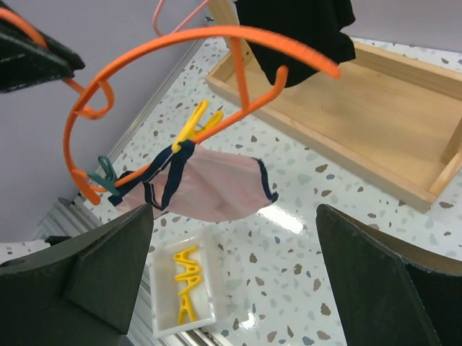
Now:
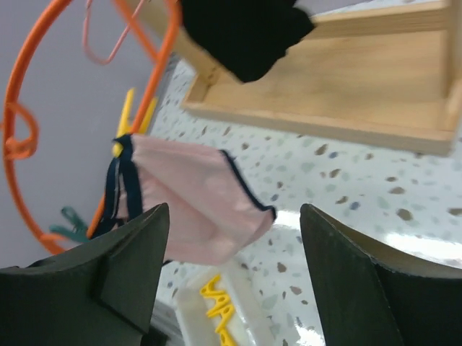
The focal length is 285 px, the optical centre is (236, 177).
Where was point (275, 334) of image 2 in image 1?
[230, 312]
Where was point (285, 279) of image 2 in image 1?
[253, 269]
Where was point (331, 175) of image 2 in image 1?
[322, 194]
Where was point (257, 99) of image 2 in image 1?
[279, 98]
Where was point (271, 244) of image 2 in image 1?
[250, 236]
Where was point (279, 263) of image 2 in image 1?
[252, 254]
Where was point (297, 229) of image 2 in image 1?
[277, 230]
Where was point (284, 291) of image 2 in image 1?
[249, 279]
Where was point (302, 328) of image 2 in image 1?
[254, 314]
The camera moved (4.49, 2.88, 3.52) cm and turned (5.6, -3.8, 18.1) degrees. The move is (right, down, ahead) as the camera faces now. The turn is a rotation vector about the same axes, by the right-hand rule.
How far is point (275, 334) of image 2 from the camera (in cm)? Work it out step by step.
In image 1: (230, 312)
Lens distortion: small
Corrected for the turn = (230, 312) rotated by (-5.6, 3.8, -18.1) degrees = (298, 340)
Parallax in x = 298 - 275 = 23 px
Pixels from centre = 298 - 236 = 62 px
Depth = (focal length * move right - pixels from centre * move ahead) / parallax = (285 * 4.49 - 62 * 3.52) / 23 = (1279.65 - 218.24) / 23 = 1061.41 / 23 = 46.1 cm
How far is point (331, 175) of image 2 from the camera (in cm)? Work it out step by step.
In image 1: (322, 194)
Lens distortion: small
Corrected for the turn = (322, 194) rotated by (-5.6, 3.8, -18.1) degrees = (349, 191)
Parallax in x = 349 - 331 = 18 px
Pixels from centre = 349 - 236 = 113 px
Depth = (focal length * move right - pixels from centre * move ahead) / parallax = (285 * 4.49 - 113 * 3.52) / 18 = (1279.65 - 397.76) / 18 = 881.89 / 18 = 49.0 cm
